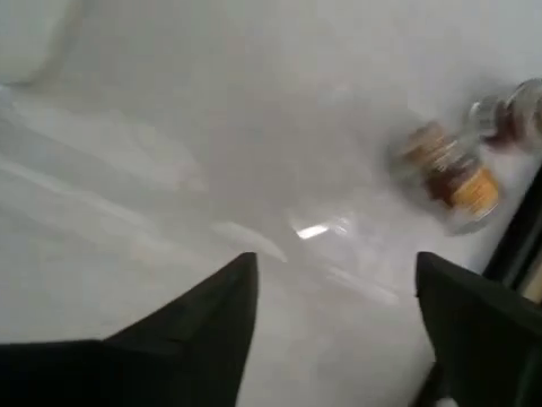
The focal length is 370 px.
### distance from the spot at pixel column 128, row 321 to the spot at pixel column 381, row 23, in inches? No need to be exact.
10

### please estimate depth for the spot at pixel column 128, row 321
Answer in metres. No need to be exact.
0.24

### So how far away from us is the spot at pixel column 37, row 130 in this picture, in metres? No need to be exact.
0.22

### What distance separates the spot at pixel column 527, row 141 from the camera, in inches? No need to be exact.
8

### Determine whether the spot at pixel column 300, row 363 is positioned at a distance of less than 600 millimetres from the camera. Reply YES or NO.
YES

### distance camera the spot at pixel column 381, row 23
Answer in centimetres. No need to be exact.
23

